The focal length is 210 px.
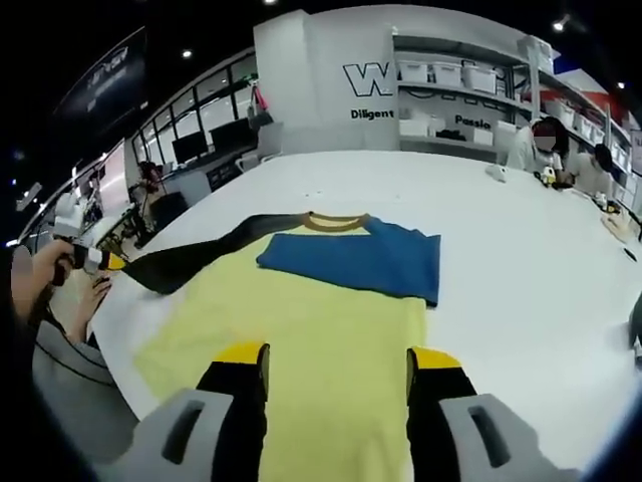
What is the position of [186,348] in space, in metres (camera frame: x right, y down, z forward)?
(-0.188, 0.126, 0.203)

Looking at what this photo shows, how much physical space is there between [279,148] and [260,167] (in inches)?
49.88

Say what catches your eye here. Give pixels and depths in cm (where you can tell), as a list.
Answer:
- broad white worktop [522, 271]
- yellow cotton shirt [311, 331]: 21.9 cm

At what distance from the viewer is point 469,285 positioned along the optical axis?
0.239 metres

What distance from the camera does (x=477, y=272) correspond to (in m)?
0.254

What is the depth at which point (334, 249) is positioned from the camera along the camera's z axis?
0.330m

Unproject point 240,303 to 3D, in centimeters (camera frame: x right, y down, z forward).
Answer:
(-12.4, 7.1, 26.1)

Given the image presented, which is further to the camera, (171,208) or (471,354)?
(171,208)

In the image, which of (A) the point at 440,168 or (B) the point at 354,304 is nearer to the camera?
(B) the point at 354,304

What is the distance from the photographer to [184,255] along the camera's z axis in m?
0.344

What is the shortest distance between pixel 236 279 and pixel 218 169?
2166 millimetres

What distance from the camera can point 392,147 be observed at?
228.2 cm

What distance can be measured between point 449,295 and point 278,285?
0.747 feet

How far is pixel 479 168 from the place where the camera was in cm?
67.3

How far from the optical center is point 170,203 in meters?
1.951

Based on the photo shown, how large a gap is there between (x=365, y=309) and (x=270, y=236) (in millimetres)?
238

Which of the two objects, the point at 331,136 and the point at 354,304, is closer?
the point at 354,304

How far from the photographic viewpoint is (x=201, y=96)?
2709 millimetres
